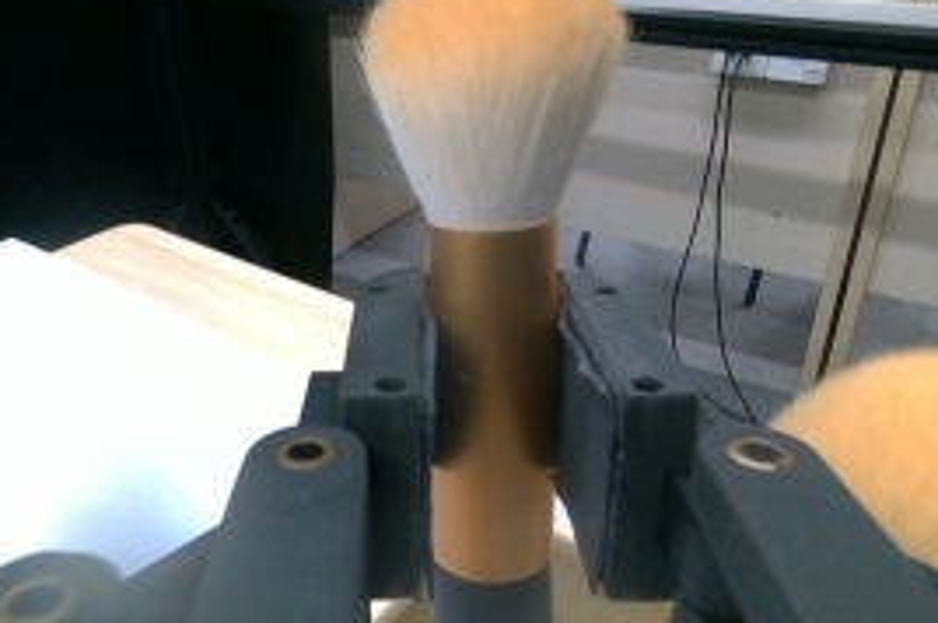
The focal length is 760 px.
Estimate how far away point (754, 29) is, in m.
0.865
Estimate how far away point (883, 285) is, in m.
1.256
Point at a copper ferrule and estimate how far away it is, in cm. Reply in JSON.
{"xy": [495, 281], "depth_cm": 9.0}
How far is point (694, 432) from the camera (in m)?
0.075
